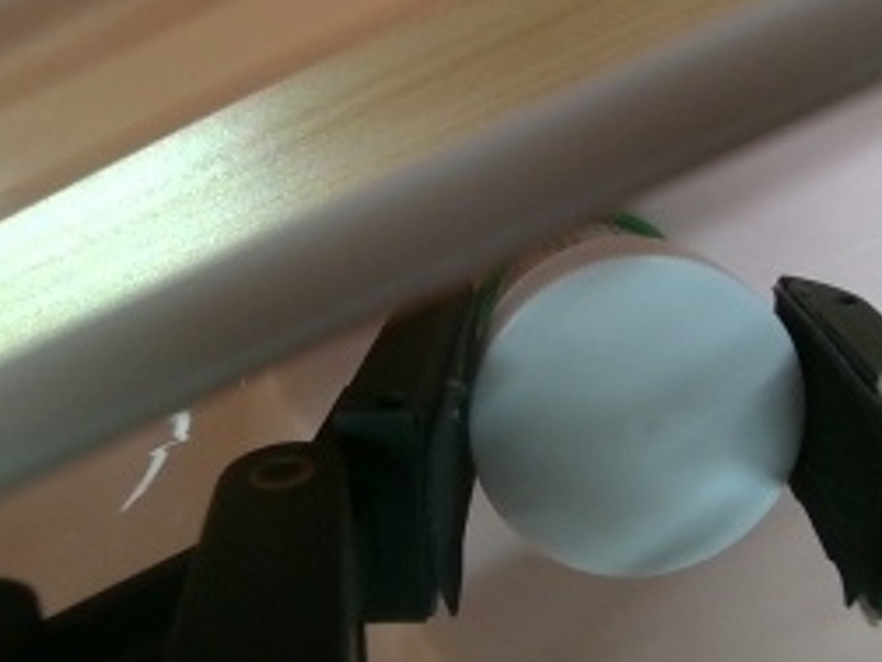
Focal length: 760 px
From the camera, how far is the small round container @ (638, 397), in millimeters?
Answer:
87 millimeters
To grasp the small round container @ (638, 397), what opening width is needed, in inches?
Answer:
1.6 inches
